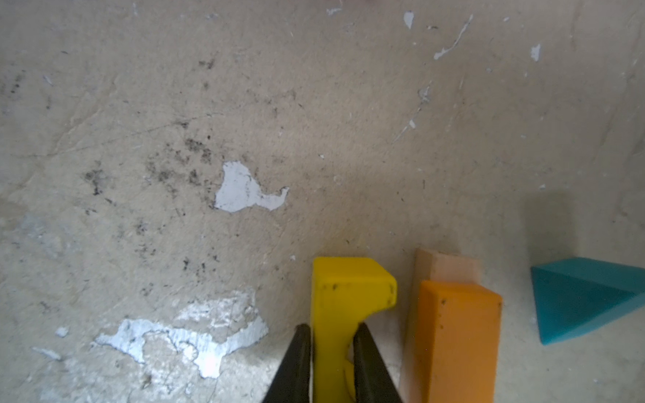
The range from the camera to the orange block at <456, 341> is 92 millimetres.
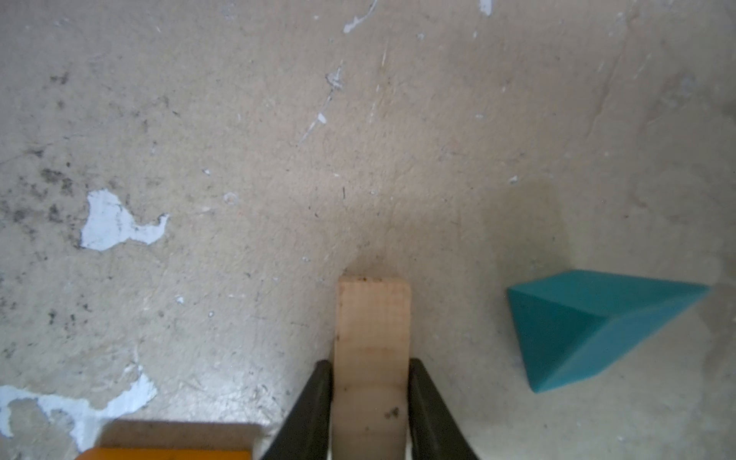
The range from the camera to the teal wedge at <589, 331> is 68 millimetres.
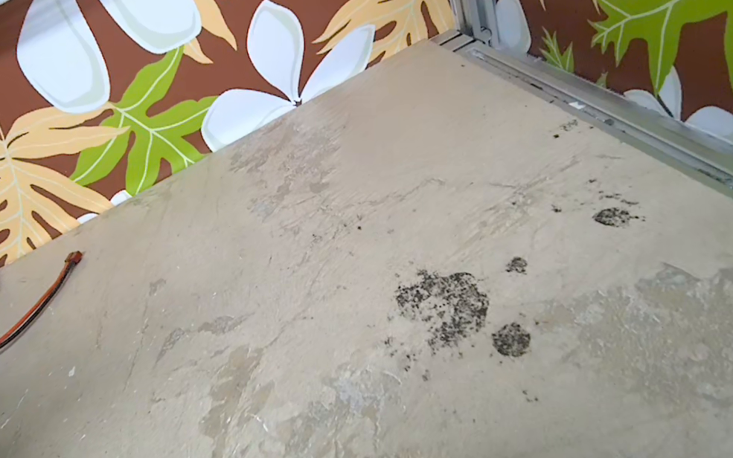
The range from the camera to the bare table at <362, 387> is 271 millimetres.
